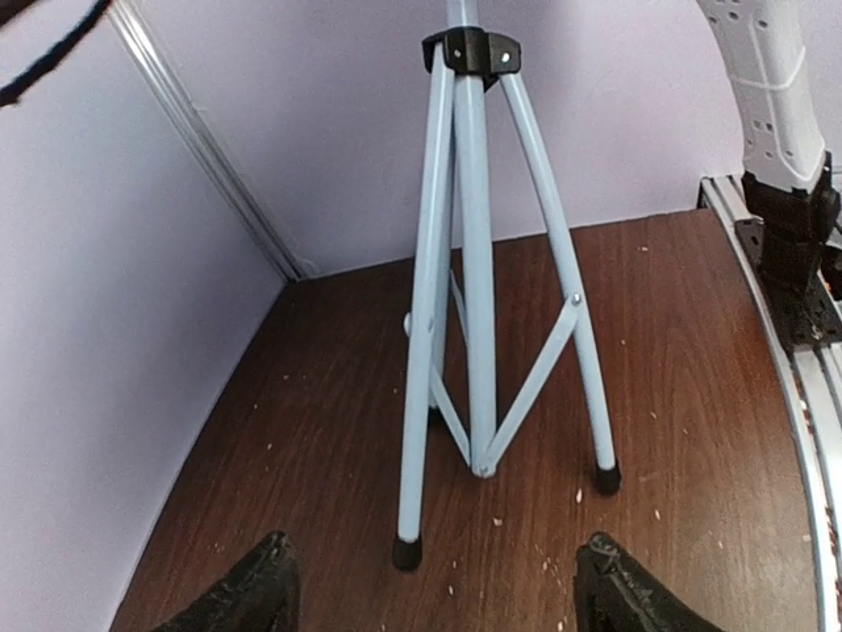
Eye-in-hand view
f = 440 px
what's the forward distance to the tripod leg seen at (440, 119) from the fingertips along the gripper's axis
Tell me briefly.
Approx. 19.3 centimeters.

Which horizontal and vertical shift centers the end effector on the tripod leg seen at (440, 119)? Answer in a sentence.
The move is 0.1 centimeters right and 9.9 centimeters up.

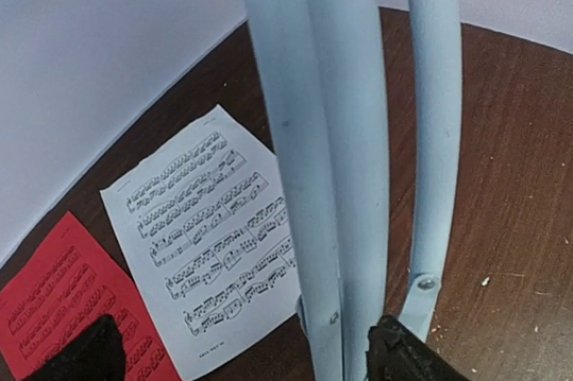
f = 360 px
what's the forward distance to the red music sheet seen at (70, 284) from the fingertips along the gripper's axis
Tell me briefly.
Approx. 22.2 centimeters.

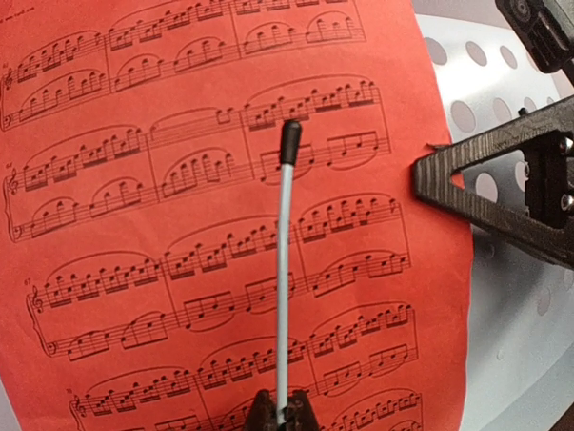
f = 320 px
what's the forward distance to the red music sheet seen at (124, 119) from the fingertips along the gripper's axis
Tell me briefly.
Approx. 5.3 centimeters.

